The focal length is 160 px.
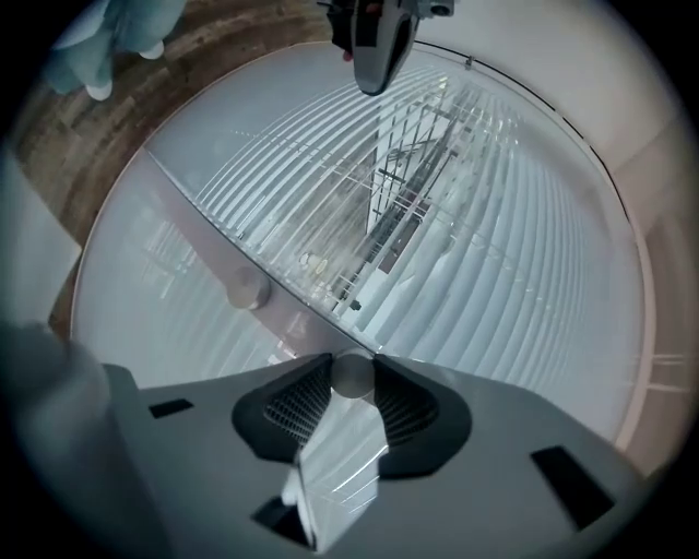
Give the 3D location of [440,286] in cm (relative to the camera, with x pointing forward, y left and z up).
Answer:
(15.4, -9.1, -1.0)

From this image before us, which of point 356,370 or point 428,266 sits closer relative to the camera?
point 356,370

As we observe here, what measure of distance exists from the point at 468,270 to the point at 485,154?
246 millimetres

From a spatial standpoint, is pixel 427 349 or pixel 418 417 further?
pixel 427 349

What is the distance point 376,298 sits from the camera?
0.15 meters

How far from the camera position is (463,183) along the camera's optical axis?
18.8cm

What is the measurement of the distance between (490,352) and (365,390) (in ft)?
0.46

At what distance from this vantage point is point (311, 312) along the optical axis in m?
0.12

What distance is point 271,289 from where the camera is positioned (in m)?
0.12

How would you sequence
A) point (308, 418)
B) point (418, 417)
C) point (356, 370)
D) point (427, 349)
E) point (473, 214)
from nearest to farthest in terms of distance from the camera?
point (418, 417), point (308, 418), point (356, 370), point (427, 349), point (473, 214)

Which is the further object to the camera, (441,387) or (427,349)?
(427,349)

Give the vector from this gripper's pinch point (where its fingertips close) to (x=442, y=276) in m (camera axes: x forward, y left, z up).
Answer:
(0.050, -0.102, 0.053)

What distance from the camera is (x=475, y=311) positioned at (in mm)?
146

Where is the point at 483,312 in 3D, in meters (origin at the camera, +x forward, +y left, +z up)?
(0.145, -0.140, -0.038)

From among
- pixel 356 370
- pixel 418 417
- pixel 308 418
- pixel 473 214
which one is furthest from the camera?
pixel 473 214

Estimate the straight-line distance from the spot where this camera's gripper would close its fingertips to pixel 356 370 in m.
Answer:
0.02

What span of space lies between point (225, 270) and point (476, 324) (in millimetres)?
250

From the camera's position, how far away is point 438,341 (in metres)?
0.14

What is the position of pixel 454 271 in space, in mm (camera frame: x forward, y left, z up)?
(157, -110, 6)

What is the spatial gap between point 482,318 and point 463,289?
0.04 metres

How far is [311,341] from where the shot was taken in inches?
4.60

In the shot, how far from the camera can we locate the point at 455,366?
134mm

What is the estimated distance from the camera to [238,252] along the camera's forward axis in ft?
0.44

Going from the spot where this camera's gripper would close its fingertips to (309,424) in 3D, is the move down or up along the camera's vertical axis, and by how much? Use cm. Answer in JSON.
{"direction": "down", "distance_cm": 3.9}

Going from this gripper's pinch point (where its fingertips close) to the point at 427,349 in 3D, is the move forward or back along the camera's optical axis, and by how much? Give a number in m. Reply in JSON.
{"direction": "forward", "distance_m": 0.033}

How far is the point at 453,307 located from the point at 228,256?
0.729ft

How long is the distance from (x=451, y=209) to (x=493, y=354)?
0.17 metres
